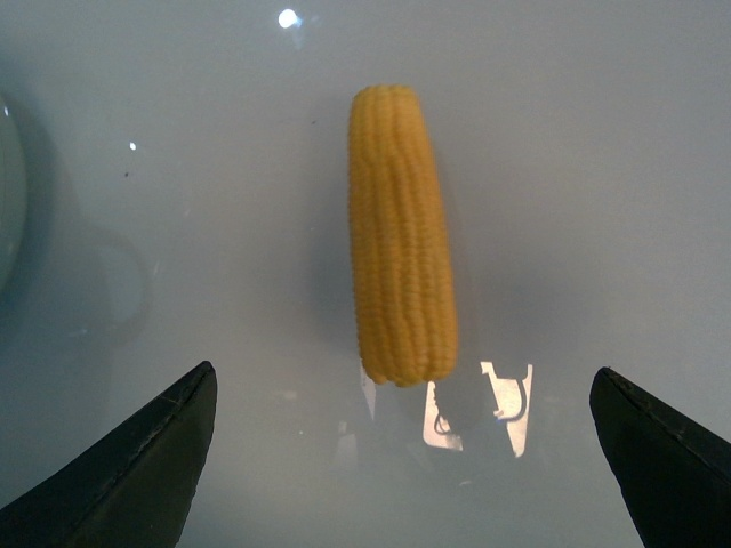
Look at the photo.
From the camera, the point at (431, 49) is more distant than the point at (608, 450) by 6 in.
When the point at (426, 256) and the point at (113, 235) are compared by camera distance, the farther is the point at (113, 235).
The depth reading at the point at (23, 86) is 11 in.
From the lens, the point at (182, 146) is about 11 in away.
